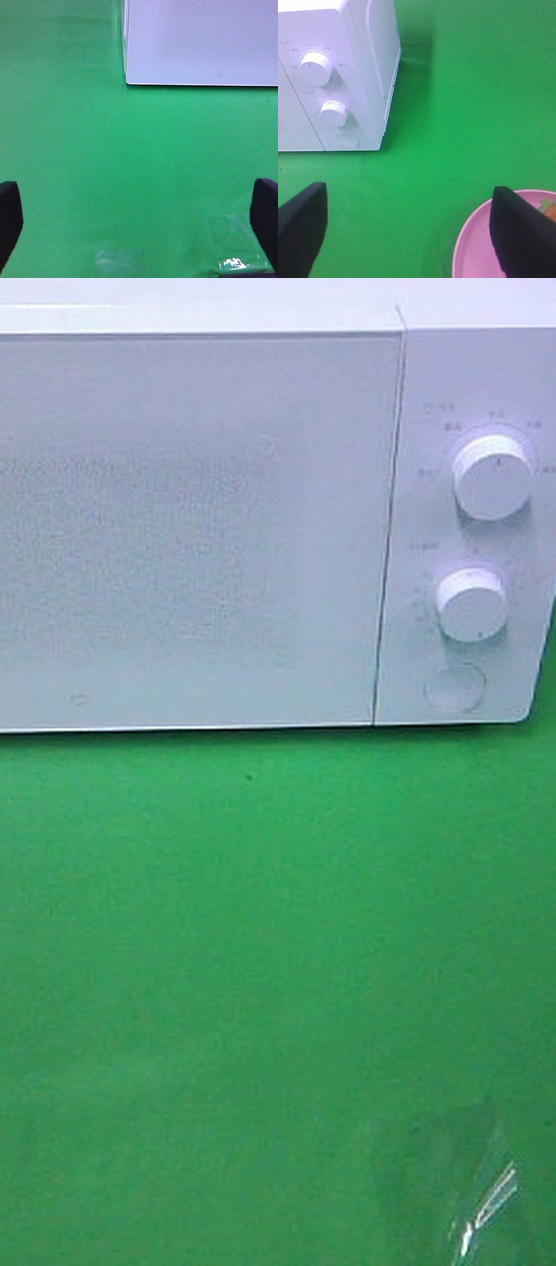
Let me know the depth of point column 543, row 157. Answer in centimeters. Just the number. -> 44.8
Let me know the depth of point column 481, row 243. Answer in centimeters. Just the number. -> 37.3
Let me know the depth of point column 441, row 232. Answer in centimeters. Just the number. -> 39.1
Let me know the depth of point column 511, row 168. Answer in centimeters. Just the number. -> 44.2
